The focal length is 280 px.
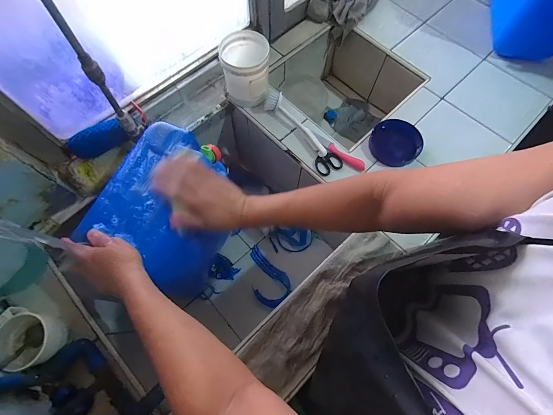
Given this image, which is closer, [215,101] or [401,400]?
[401,400]

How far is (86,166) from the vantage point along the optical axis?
609mm

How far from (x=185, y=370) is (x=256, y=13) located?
796mm

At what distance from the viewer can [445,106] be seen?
2.411ft

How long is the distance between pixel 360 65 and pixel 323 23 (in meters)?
0.175

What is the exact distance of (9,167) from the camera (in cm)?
46.9

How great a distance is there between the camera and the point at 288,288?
2.719 feet

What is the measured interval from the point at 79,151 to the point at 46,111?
9.1 cm

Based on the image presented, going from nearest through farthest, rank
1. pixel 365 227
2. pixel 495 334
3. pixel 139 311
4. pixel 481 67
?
pixel 495 334 → pixel 139 311 → pixel 365 227 → pixel 481 67

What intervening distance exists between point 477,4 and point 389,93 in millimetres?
360

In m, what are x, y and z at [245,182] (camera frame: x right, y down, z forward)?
(-0.113, -0.088, 1.008)

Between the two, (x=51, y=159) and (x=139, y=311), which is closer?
(x=139, y=311)

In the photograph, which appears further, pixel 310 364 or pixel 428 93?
pixel 428 93

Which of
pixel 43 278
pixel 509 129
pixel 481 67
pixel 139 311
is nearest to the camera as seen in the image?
pixel 139 311

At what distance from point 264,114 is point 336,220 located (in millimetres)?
398

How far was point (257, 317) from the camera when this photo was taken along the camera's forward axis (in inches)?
31.40

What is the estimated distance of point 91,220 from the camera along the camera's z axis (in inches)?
19.20

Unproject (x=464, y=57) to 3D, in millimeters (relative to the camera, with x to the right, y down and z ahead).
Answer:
(531, -423, 802)

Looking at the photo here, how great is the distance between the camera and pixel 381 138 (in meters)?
0.677

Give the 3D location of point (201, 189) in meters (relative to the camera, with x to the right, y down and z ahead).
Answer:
(-0.135, -0.031, 0.493)

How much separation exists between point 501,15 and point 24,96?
4.133 feet

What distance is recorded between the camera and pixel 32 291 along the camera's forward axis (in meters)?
0.526

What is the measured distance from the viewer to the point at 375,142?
0.676 m
